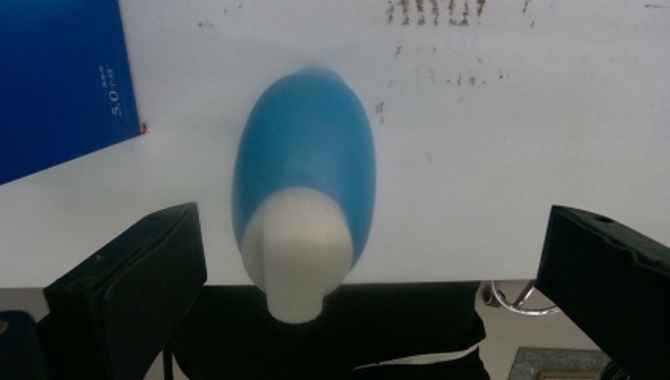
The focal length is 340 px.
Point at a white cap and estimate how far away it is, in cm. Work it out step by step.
Position in the image: (296, 241)
Endpoints: (250, 222), (339, 282)
Apparent size = √((339 - 250)² + (282 - 222)²) = 107 px
Physical size ≈ 3.2 cm
Distance = focal length × physical size / apparent size = 340 × 3.2 / 107 = 10.2 cm
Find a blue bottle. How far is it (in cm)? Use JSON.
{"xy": [304, 182], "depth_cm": 10.8}
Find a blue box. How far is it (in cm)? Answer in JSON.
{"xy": [68, 111], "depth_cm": 19.3}
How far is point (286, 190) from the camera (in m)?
0.105
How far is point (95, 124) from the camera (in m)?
0.215
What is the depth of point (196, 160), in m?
0.281
